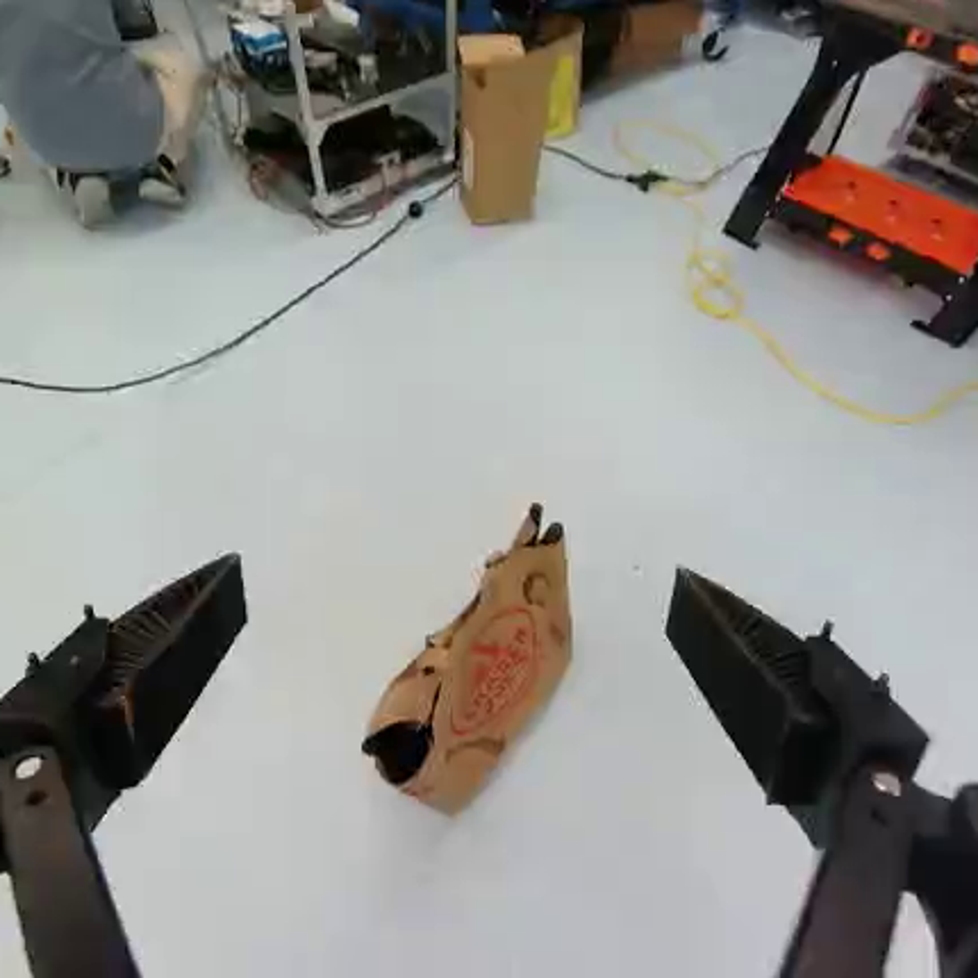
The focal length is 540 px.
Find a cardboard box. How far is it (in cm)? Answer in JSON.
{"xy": [503, 123], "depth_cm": 149.1}
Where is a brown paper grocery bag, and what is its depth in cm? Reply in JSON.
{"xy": [494, 683], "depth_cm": 73.9}
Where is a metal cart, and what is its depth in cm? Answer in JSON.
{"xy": [365, 105], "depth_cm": 148.0}
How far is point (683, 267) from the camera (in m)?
1.600
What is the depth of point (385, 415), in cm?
121.6
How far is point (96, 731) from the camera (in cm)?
11.2
